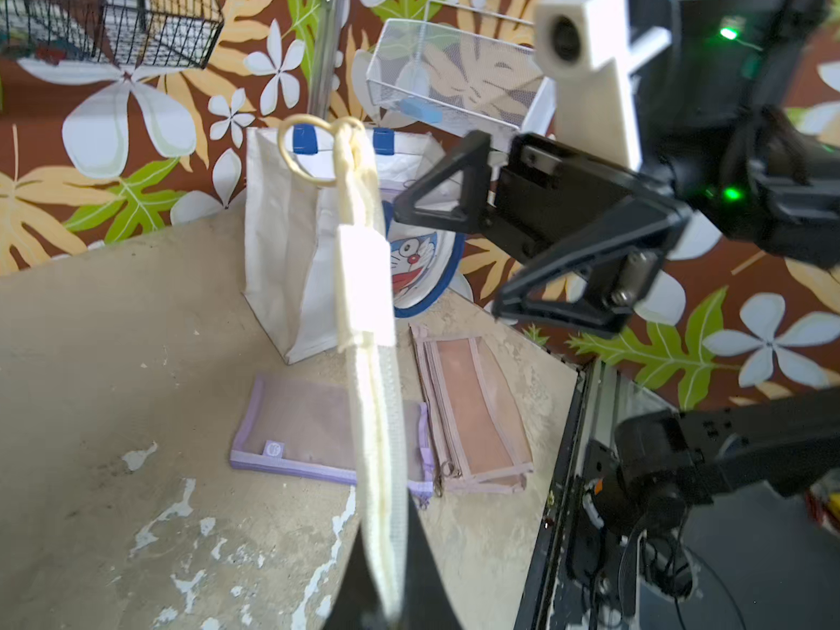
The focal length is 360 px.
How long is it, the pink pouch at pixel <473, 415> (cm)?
Looks like 20.9 cm.
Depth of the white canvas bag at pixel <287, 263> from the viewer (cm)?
About 46.7 cm from the camera.
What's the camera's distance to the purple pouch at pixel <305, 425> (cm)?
The camera is 43.1 cm from the purple pouch at pixel <305, 425>.
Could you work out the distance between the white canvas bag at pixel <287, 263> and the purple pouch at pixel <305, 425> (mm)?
Close to 190 mm.
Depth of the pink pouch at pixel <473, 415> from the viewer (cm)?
Depth: 49.0 cm.
